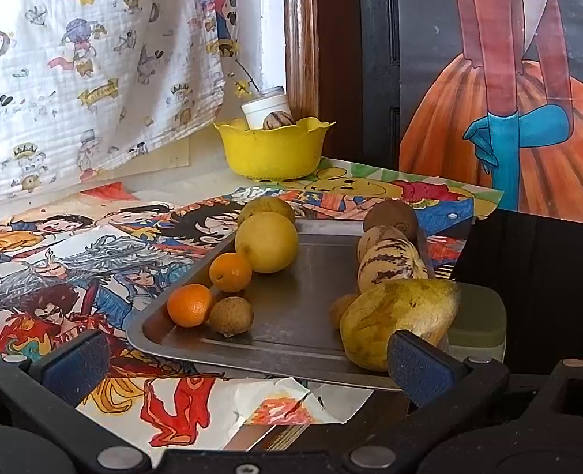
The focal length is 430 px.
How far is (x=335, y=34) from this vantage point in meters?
0.873

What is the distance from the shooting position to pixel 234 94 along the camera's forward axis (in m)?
0.803

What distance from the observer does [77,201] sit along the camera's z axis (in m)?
0.588

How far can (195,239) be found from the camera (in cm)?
48.1

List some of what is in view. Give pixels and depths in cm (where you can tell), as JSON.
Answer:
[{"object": "small brown fruit", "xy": [339, 309]}, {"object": "big mango", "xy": [393, 314], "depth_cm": 22.3}]

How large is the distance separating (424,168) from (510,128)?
23.4cm

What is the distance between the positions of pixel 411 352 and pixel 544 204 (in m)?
0.934

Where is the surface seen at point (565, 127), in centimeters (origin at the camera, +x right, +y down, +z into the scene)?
(60.7, -23.2, 78.7)

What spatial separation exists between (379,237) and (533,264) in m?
0.745

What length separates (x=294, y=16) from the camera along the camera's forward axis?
80.8 centimetres

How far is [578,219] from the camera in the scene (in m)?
0.827

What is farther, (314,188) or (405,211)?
(314,188)

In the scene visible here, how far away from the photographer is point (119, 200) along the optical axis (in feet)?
2.064

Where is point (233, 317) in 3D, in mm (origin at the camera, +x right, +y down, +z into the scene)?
(-38, 53, 280)

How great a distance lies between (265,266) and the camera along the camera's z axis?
369 millimetres

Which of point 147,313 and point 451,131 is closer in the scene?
point 147,313

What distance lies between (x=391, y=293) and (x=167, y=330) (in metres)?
0.154

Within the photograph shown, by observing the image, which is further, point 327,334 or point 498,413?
point 327,334
